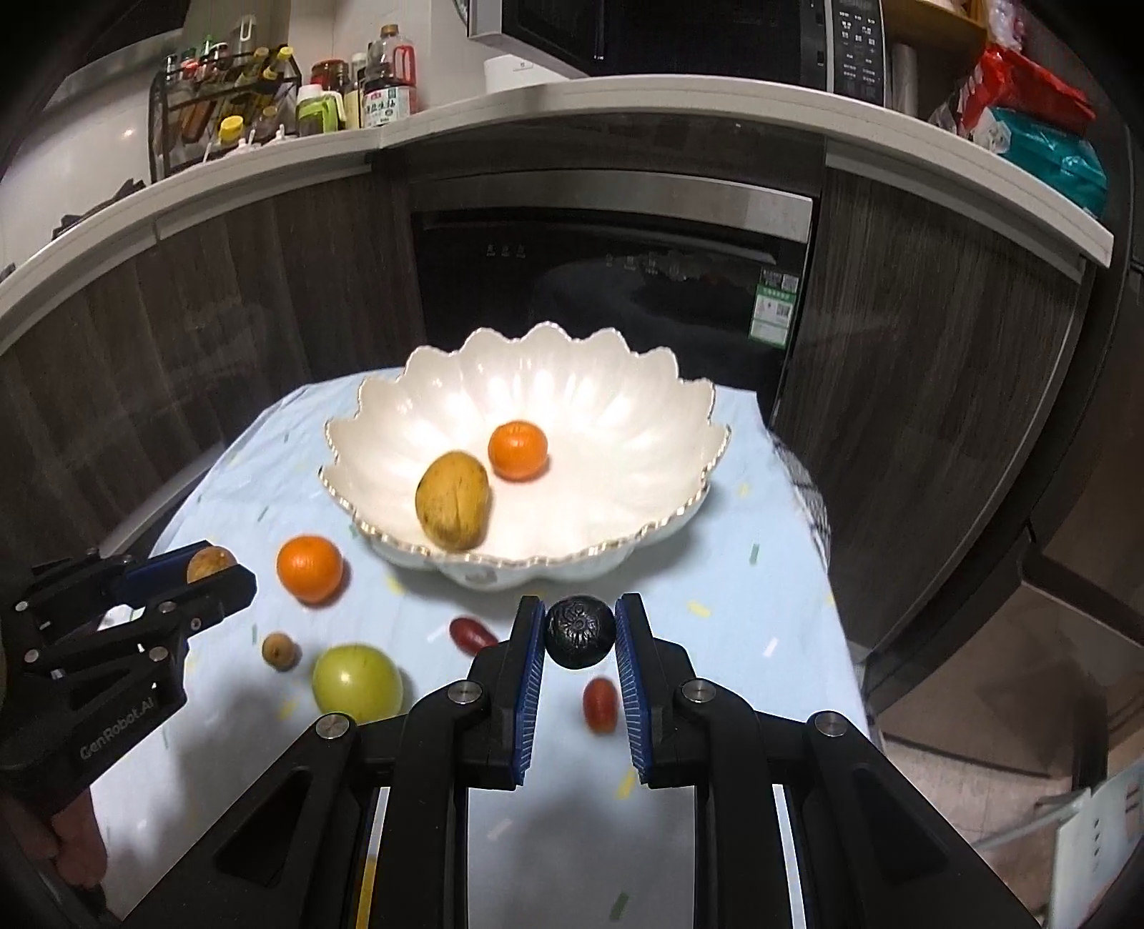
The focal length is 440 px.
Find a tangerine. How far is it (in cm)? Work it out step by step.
Pixel: (517, 449)
Edges: (518, 420), (518, 482)
Size in pixels = 482 − 420 = 62 px
Real size ≈ 4.5 cm
Depth = focal length × real size ÷ size in pixels = 440 × 4.5 ÷ 62 = 31.9 cm
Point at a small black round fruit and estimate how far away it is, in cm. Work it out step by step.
Pixel: (581, 633)
Edges: (580, 595), (580, 669)
Size in pixels = 669 − 595 = 74 px
Real size ≈ 2.1 cm
Depth = focal length × real size ÷ size in pixels = 440 × 2.1 ÷ 74 = 12.5 cm
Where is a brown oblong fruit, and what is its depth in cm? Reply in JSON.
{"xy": [452, 499], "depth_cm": 27.1}
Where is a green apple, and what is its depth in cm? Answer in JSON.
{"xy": [356, 683], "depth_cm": 17.3}
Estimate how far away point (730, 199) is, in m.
0.361
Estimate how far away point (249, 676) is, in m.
0.203
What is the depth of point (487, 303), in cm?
61.4
